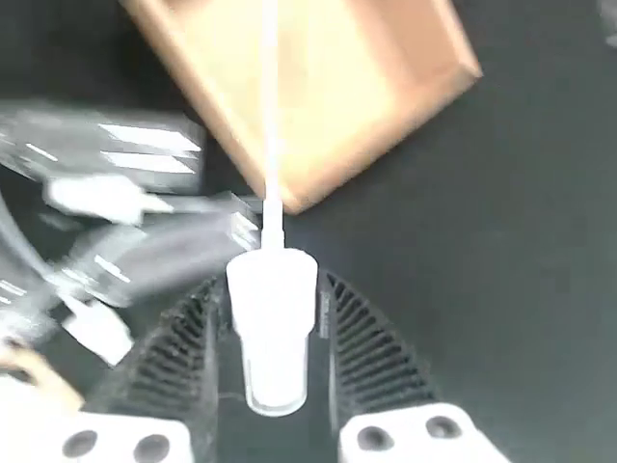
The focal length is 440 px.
**What depth would a depth sensor at the camera report for pixel 373,204 in meters? Leave out the unit.**
0.319

**Camera distance of pixel 531,242 in meters? Leave out the unit.**
0.372

**How much distance separates the camera from pixel 392,307 in meters? Leave out the unit.**
0.336

**Let me check the distance from pixel 273,92 to pixel 373,204. [meters] Leave out the unit.**
0.107

**Tell me how far into the scene pixel 447,132 sits, measured from the camera. [meters] Leave out the unit.**
0.333

